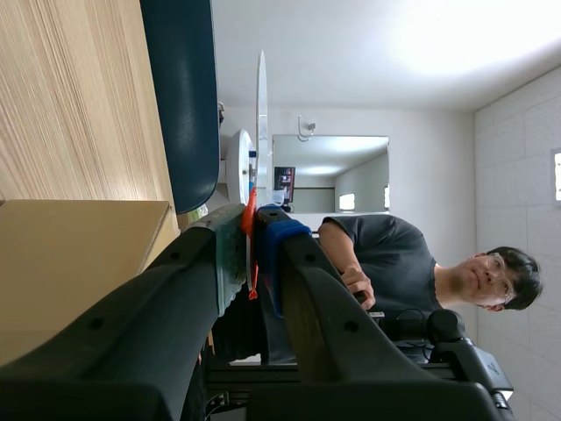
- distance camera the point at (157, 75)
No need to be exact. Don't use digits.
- fifty centimetres
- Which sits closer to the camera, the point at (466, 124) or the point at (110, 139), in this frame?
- the point at (110, 139)
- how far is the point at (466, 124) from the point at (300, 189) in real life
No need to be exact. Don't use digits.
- one hundred thirty-seven centimetres
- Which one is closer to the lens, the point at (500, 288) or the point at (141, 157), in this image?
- the point at (141, 157)
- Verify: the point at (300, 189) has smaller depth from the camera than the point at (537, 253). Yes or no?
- no
